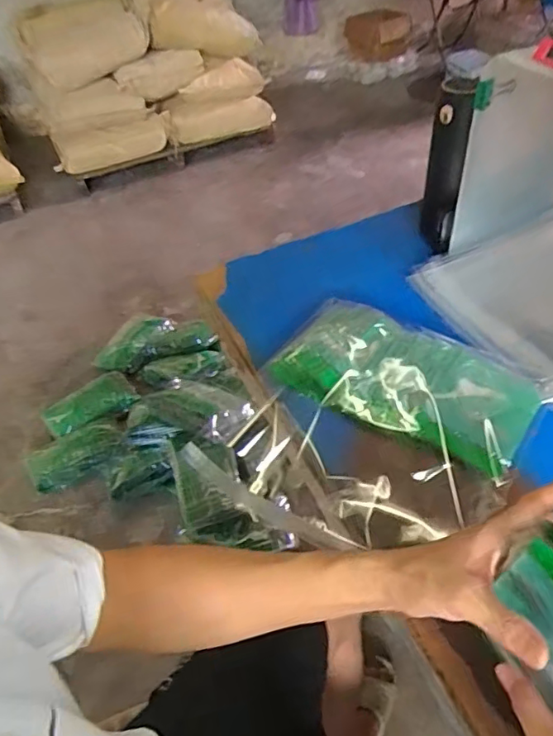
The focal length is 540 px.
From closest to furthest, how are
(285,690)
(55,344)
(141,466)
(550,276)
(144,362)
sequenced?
(285,690) < (550,276) < (141,466) < (144,362) < (55,344)

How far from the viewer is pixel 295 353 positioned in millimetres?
670

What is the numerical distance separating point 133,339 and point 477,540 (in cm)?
161.8

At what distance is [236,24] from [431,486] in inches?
103.00

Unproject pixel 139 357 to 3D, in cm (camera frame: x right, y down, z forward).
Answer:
(-45.9, -3.6, 180.8)

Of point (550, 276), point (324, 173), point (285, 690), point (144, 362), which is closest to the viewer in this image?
point (285, 690)

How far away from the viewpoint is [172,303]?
2.08 m

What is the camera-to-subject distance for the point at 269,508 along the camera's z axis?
54.2cm

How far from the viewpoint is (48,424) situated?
161.3 centimetres

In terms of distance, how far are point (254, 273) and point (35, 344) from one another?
1.46 m

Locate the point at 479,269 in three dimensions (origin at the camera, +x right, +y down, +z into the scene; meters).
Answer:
(0.299, -0.145, 0.802)

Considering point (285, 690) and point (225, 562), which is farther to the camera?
point (285, 690)

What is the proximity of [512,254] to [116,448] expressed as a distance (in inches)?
44.17

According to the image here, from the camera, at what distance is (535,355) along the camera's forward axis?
0.64 meters

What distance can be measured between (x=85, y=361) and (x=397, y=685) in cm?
138.6

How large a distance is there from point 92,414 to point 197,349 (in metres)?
0.37

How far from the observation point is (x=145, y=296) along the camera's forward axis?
6.872 ft

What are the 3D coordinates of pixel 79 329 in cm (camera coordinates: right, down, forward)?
(-74.9, -14.8, 205.8)

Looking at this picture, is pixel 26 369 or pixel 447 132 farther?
pixel 26 369

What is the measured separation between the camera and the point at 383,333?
2.208 ft

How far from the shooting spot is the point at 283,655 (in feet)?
2.24

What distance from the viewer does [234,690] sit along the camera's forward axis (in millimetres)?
674

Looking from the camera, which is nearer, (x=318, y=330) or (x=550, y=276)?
(x=318, y=330)
